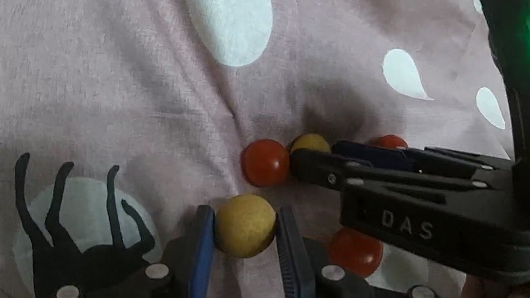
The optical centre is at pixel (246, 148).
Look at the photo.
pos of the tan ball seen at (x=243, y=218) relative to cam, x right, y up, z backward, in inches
-0.1, -1.1, -4.2
